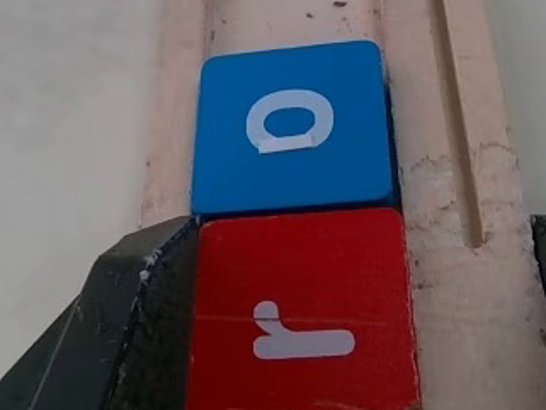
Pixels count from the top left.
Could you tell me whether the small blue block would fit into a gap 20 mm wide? no
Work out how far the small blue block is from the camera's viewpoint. 111 mm
